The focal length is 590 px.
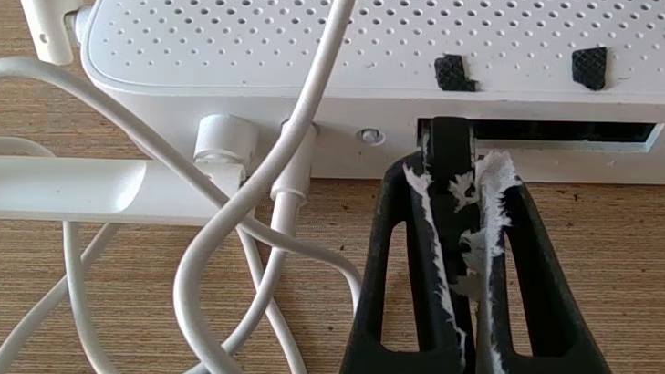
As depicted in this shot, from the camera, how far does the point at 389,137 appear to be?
142 mm

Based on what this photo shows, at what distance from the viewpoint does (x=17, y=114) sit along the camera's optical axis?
0.582ft

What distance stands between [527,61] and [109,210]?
3.90 inches

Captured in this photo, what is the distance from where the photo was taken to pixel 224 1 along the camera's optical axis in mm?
147

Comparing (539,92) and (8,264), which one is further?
(8,264)

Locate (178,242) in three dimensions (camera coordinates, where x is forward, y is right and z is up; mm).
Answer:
(150, -37, -14)

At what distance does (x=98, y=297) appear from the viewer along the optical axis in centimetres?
14.4

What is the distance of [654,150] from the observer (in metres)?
0.14

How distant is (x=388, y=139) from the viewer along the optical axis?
0.14 meters

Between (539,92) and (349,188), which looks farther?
(349,188)

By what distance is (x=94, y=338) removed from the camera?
13.4cm

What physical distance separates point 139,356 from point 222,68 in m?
0.07

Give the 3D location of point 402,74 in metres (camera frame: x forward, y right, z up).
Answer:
(0.132, 0.016, 0.025)

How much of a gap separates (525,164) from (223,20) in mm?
82

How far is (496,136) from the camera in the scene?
14.3cm

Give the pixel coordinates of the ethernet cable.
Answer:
(446,140)

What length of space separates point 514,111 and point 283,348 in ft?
0.24
